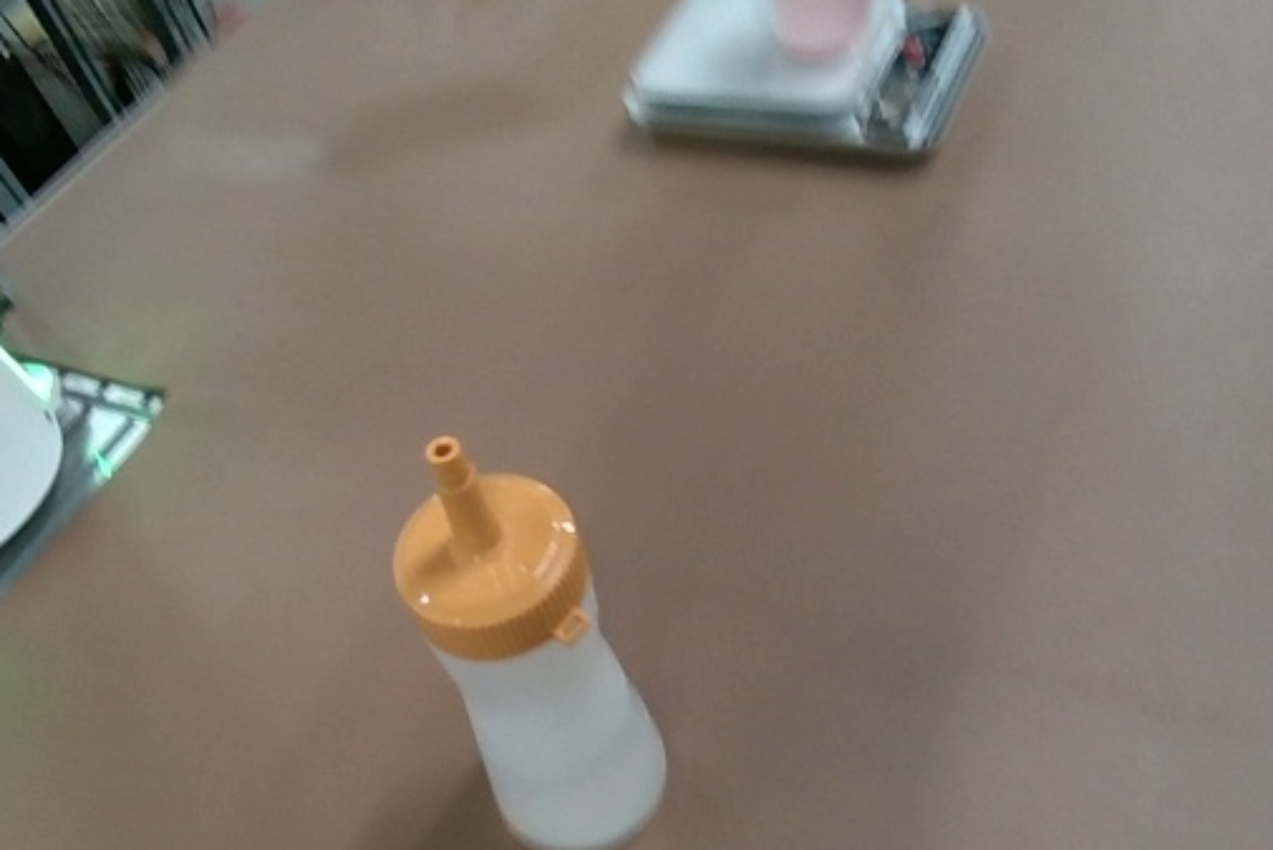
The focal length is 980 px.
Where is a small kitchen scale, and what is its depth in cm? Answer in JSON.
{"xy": [717, 79], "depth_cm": 60.6}
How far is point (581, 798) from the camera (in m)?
0.35
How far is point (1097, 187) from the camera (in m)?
0.54
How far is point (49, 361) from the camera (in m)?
0.63
